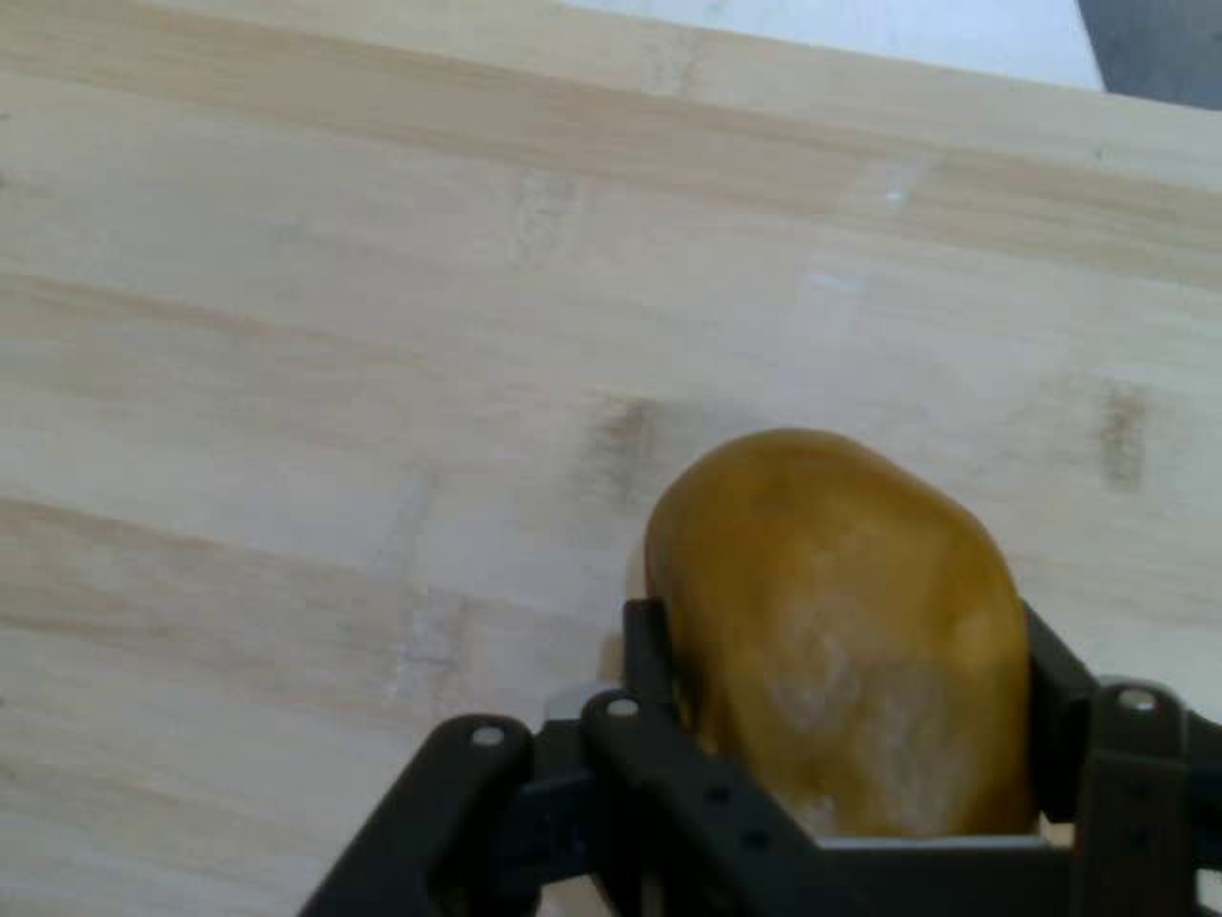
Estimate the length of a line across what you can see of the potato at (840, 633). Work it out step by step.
Real size ≈ 4.9 cm
Endpoints: (673, 638), (1024, 628)
Size in the image = √((1024 − 673)² + (638 − 628)²) = 351 px
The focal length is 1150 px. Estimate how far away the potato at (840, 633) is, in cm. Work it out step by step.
Depth = focal length × real size / size in the image = 1150 × 4.9 / 351 = 16.1 cm
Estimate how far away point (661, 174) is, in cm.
25.5
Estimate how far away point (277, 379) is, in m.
0.242
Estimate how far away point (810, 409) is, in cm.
23.8
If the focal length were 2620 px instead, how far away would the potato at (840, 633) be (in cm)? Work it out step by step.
Depth = focal length × real size / size in the image = 2620 × 4.9 / 351 = 36.6 cm
